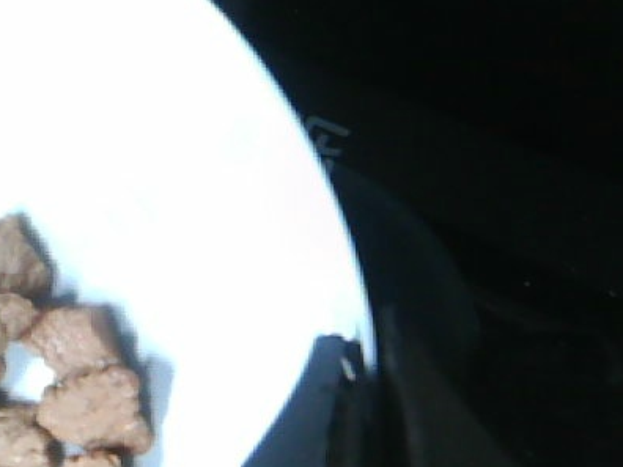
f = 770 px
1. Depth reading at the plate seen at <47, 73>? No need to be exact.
Approximately 6 in.
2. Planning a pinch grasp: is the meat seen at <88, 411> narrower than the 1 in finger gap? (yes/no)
Yes.
